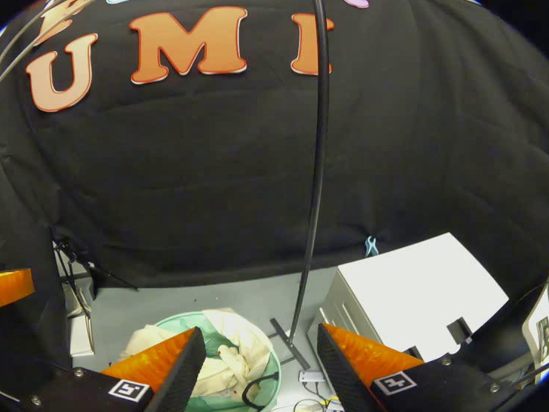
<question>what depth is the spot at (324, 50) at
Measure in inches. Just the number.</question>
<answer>11.5</answer>
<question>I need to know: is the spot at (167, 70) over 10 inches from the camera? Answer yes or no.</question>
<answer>yes</answer>
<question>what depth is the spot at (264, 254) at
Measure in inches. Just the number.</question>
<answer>44.8</answer>
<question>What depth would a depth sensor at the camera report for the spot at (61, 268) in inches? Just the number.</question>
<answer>31.6</answer>
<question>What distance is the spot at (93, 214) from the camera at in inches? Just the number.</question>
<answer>29.7</answer>
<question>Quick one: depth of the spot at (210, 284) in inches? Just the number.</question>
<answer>44.5</answer>
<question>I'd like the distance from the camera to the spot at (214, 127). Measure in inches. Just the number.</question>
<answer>29.0</answer>
